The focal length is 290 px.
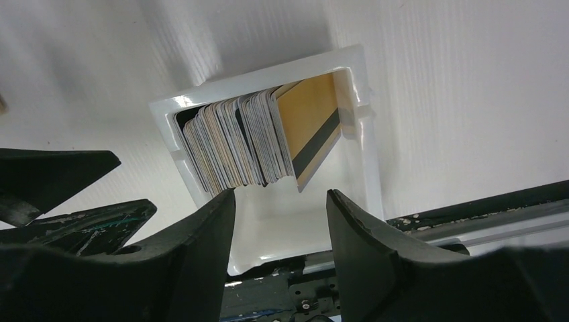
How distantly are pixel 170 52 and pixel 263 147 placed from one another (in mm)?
116

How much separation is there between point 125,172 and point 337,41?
0.219 meters

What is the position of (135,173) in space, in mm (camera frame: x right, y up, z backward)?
(-138, -11, -270)

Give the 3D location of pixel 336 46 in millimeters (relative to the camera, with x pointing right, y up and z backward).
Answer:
(40, 87, -218)

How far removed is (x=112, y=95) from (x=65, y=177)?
7.5 centimetres

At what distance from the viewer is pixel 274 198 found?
0.282 meters

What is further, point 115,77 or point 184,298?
point 115,77

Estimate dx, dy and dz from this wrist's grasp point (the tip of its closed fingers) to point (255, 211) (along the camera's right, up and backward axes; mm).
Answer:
(-26, -33, -140)

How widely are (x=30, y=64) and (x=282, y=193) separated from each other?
0.229m

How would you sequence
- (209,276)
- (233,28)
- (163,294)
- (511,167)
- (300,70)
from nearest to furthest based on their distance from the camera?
(163,294), (209,276), (300,70), (233,28), (511,167)

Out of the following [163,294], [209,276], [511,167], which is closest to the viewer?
[163,294]

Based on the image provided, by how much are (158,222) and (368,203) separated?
215 mm

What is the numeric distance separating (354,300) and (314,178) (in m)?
0.183

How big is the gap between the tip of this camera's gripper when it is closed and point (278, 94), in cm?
5.3

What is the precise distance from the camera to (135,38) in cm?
21.5

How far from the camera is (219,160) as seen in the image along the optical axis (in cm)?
17.6

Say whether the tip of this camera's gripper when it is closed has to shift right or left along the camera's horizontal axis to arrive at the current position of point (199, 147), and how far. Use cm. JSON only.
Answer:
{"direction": "left", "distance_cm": 4.8}

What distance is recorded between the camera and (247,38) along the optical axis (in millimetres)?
215

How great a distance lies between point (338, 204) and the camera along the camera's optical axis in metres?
0.121

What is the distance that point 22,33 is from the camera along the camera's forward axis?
213 millimetres

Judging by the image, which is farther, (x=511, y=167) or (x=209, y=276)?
(x=511, y=167)

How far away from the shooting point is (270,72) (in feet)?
0.502

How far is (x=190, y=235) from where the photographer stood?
0.284ft

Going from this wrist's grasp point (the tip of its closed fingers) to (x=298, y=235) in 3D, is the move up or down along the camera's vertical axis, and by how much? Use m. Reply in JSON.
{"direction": "down", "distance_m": 0.052}

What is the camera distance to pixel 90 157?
203 mm

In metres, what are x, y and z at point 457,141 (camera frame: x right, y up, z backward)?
(0.154, 0.018, -0.255)

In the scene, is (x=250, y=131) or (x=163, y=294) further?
(x=250, y=131)
